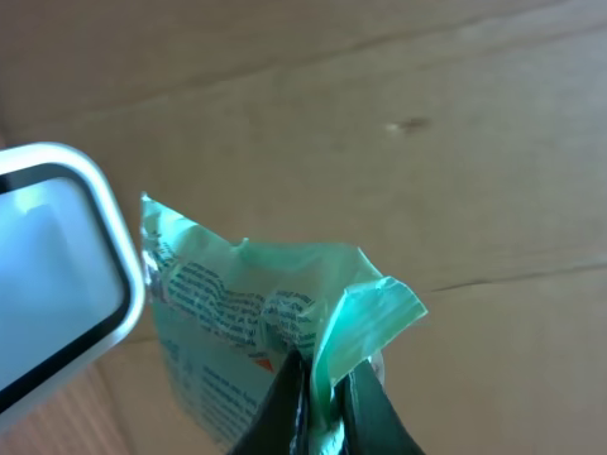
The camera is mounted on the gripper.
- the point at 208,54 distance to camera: 0.233 m
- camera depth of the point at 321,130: 0.234 m
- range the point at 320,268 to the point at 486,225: 0.162 m
